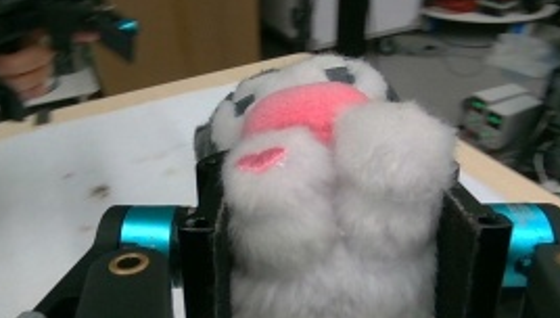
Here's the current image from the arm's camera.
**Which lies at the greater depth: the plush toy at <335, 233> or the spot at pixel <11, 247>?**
the spot at pixel <11, 247>

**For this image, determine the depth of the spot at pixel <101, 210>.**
433 mm

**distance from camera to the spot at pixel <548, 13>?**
2664 mm

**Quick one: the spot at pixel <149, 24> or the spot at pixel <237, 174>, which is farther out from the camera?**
the spot at pixel <149, 24>

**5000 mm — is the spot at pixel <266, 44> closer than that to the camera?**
yes

